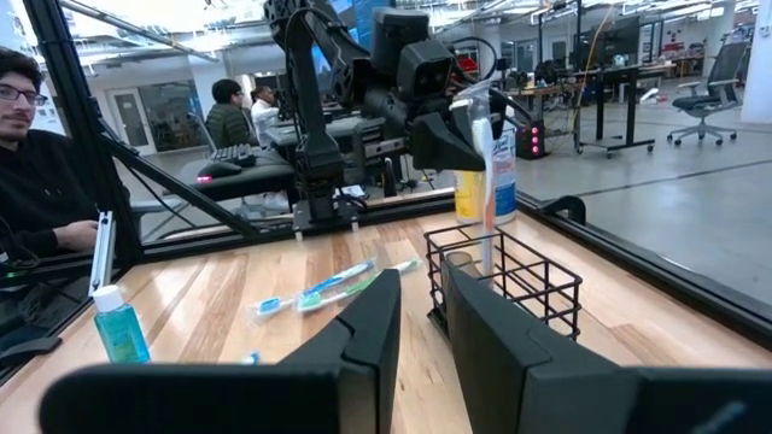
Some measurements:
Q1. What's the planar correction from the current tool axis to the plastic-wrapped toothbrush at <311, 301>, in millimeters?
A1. Left: 107 mm, down: 221 mm

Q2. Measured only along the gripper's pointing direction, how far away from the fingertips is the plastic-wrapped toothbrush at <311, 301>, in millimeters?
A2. 339 mm

